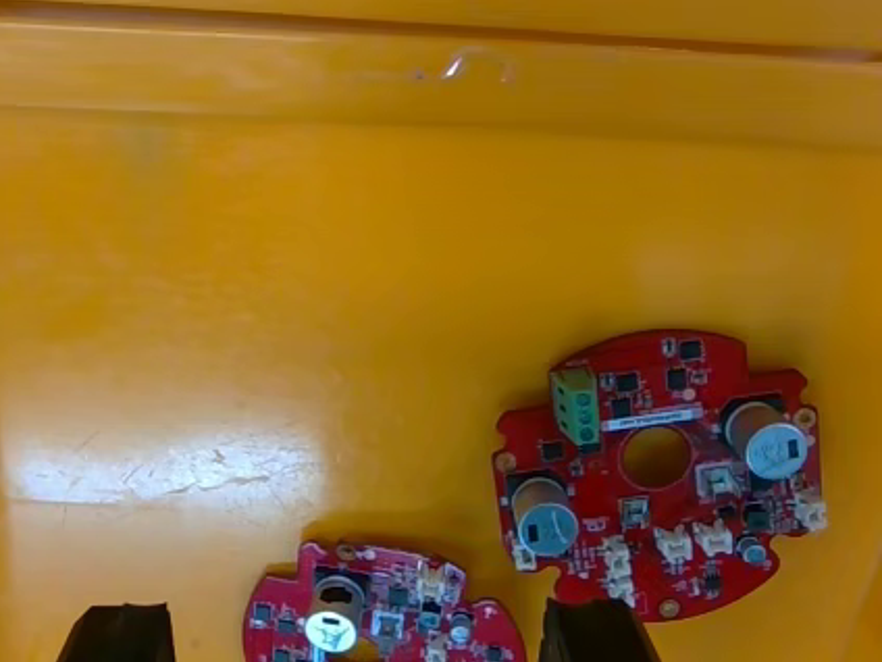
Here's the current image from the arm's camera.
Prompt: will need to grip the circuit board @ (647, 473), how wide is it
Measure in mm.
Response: Approximately 90 mm.

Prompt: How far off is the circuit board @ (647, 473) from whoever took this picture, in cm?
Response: Maybe 23.4 cm.

